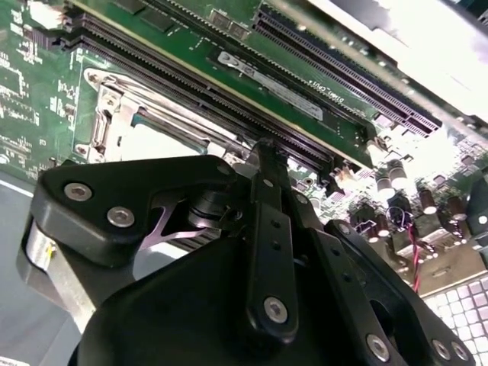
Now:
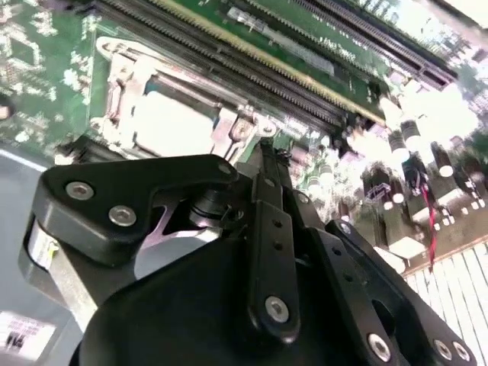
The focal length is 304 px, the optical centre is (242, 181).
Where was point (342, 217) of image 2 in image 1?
hidden
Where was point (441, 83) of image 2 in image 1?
[426, 131]
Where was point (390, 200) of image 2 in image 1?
[376, 235]
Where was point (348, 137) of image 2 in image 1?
[335, 176]
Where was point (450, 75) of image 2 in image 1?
[435, 124]
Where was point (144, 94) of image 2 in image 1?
[131, 125]
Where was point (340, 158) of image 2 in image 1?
[327, 195]
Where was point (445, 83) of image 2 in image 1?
[430, 131]
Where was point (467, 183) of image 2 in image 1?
[450, 222]
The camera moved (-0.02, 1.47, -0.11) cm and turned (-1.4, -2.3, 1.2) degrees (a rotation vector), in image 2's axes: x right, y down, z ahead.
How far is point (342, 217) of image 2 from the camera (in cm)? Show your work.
In image 1: hidden, so can't triangulate
Depth ~ 19.4 cm
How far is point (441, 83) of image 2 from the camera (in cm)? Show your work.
In image 1: (426, 131)
Lens distortion: small
Without the rotation = (426, 131) rotated by (1.4, 2.3, -1.2) degrees = (443, 118)
Disparity in y = 118 - 83 = 35 px
Pixels from centre = 118 - 181 = -63 px
Depth = (focal length * move down - pixels from centre * move ahead) / disparity = (304 * 1.47 - (-63) * (-0.11)) / 35 = (446.88 - 6.93) / 35 = 439.95 / 35 = 12.6 cm
